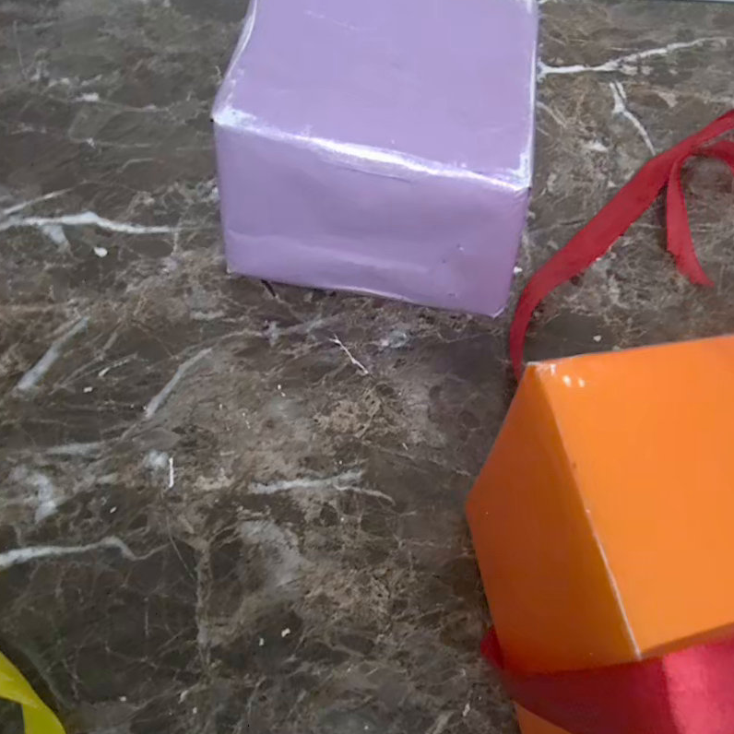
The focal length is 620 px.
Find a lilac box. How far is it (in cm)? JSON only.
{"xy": [373, 110], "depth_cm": 25.4}
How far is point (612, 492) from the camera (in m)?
0.156
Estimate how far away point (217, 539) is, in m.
0.248
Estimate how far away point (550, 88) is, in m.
0.406
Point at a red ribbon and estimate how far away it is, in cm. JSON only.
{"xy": [675, 704], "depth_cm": 13.5}
